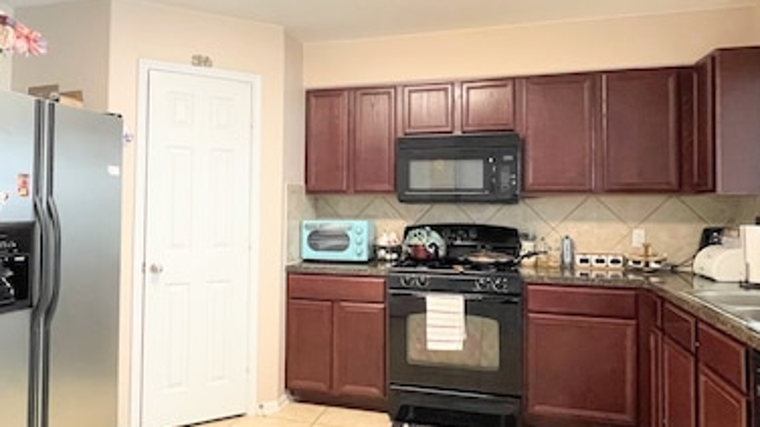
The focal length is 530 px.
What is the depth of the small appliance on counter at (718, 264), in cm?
268.6
